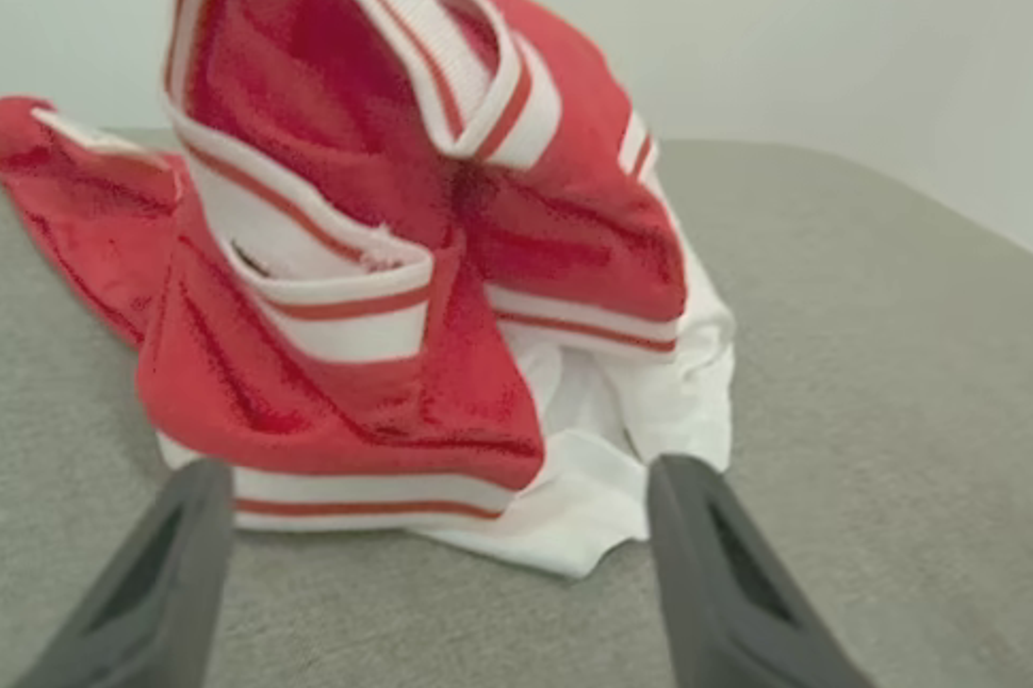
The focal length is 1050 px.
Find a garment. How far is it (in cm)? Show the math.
Location: (414, 305)
Opposite edges: (146, 408), (631, 111)
Size in pixels = √((631 − 146)² + (408 − 111)²) = 569 px
True size ≈ 11.8 cm
Depth = focal length × true size ÷ size in pixels = 1050 × 11.8 ÷ 569 = 21.8 cm
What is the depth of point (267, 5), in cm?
19.2
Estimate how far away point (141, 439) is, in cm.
23.3
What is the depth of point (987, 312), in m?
0.47
